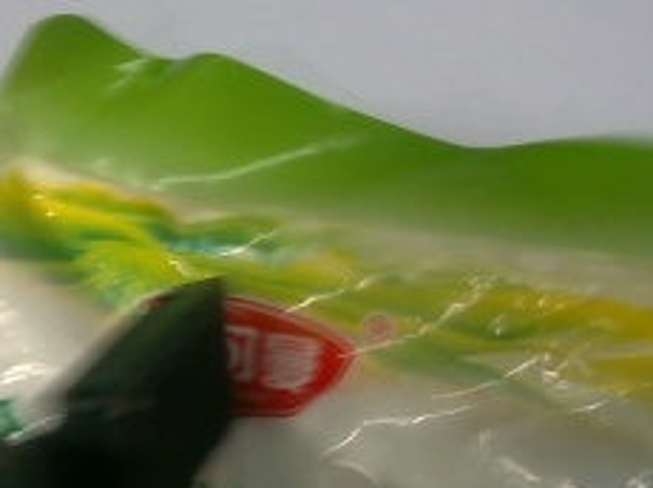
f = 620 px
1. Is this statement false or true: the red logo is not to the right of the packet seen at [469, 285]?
True
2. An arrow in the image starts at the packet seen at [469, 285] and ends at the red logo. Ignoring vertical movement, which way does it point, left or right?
Left
